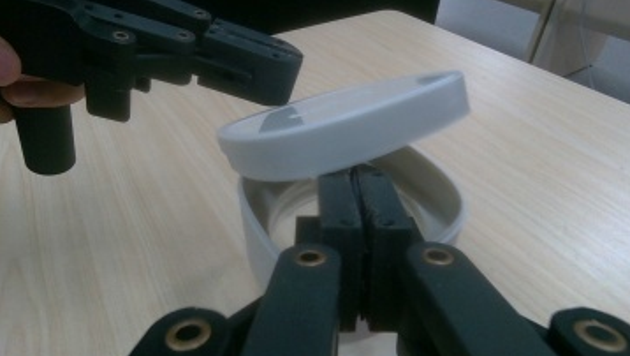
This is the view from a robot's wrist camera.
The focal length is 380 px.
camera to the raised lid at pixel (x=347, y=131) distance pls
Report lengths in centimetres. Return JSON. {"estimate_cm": 10.4}
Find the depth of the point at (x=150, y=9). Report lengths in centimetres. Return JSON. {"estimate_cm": 16.3}
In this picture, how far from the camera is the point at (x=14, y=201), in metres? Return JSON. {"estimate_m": 0.284}
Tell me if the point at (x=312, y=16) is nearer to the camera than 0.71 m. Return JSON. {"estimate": false}
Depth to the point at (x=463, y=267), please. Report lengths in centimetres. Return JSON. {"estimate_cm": 6.7}
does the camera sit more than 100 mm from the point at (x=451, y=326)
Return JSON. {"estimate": false}
